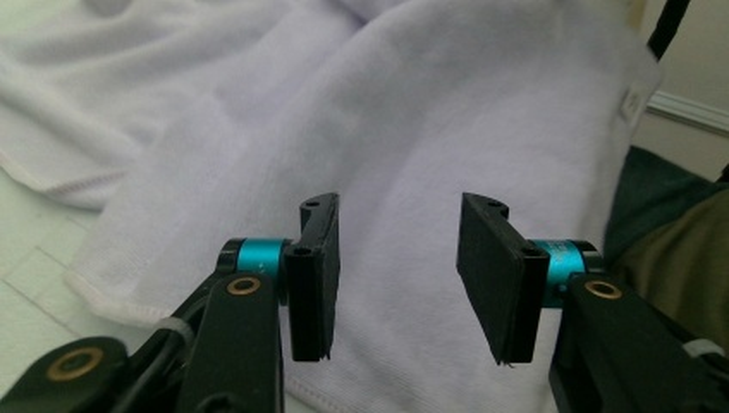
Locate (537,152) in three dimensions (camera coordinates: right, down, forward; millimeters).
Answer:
(102, -31, 217)

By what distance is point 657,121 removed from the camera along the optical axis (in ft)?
3.436

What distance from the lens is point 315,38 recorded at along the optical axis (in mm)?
275

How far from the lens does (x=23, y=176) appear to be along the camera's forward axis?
21.6 cm

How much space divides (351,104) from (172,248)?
0.120 metres

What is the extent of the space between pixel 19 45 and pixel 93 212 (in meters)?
0.189

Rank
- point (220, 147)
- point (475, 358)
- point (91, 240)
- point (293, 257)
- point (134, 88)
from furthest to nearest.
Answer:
point (134, 88), point (220, 147), point (91, 240), point (475, 358), point (293, 257)

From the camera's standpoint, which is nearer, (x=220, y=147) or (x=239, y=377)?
(x=239, y=377)

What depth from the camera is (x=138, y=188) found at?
206 mm

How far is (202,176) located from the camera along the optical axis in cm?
21.2

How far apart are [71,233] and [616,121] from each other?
0.326 m

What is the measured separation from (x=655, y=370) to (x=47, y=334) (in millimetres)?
221

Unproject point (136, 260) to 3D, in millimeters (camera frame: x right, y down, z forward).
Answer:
(-113, 28, 185)

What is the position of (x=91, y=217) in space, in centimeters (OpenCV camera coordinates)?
(-14.8, 0.7, 20.1)

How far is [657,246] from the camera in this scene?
0.270 metres

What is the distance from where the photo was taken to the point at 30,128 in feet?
0.778

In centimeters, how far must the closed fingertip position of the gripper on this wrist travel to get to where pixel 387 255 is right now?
7.5

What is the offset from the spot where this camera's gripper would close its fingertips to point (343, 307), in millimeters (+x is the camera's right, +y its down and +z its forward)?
(-20, 40, 59)

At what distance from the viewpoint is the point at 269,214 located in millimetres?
190

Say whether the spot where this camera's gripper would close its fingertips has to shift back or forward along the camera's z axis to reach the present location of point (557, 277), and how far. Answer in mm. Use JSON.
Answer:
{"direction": "back", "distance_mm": 36}

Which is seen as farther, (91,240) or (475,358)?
(91,240)

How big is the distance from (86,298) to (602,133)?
0.962 ft

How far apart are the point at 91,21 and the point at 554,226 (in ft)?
1.230

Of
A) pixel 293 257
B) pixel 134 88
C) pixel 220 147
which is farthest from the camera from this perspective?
pixel 134 88

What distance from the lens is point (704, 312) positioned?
210 millimetres

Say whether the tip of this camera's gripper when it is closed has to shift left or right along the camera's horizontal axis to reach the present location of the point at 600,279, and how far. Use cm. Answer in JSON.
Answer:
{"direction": "right", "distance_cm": 3.6}

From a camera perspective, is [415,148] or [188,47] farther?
[188,47]
